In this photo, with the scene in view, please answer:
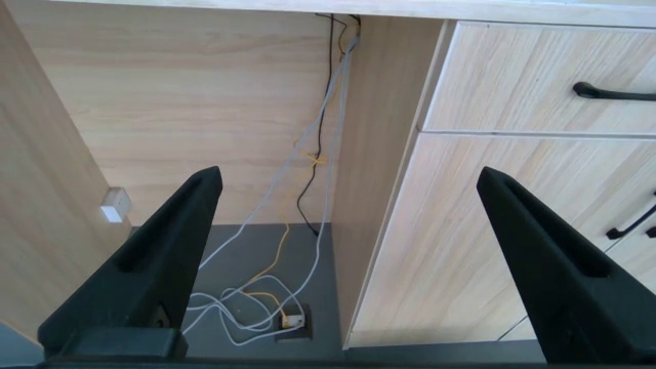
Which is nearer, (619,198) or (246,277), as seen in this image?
(619,198)

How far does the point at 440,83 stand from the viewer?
1.151ft

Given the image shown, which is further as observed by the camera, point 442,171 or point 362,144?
point 362,144

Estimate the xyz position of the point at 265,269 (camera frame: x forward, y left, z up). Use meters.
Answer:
(1.159, 0.210, -0.253)

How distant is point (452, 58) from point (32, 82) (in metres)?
0.923

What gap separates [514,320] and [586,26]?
0.741m

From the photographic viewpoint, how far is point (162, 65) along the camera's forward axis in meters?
0.828

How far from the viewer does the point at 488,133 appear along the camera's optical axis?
0.407 metres

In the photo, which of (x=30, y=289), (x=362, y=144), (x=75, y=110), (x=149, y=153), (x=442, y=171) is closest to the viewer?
(x=442, y=171)

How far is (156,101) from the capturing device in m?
0.898

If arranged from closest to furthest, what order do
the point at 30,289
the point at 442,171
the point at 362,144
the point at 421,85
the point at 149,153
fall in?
the point at 421,85 < the point at 442,171 < the point at 362,144 < the point at 30,289 < the point at 149,153

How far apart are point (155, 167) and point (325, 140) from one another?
52.8cm

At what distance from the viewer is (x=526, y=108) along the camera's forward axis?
1.253 feet

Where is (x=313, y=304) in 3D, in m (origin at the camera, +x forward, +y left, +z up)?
(1.096, 0.050, -0.352)

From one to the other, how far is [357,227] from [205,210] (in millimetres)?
664

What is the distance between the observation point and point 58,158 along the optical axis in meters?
0.866

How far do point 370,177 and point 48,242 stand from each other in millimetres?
791

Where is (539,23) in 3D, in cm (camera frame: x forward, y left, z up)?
(31.3, -19.0, 15.4)

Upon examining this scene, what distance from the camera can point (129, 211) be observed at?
46.35 inches

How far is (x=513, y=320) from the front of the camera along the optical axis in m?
0.854

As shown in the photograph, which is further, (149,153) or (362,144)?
(149,153)

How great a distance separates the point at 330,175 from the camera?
1115 mm

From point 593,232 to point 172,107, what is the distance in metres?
0.961
